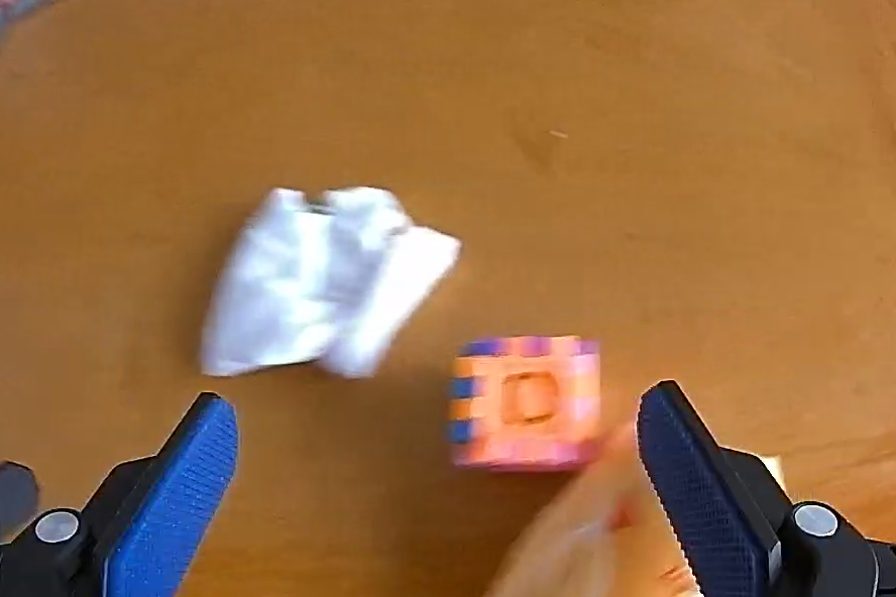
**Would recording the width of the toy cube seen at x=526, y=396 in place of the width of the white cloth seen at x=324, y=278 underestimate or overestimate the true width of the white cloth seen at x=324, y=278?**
underestimate

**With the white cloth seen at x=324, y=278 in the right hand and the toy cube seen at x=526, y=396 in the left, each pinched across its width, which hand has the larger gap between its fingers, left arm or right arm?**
right arm

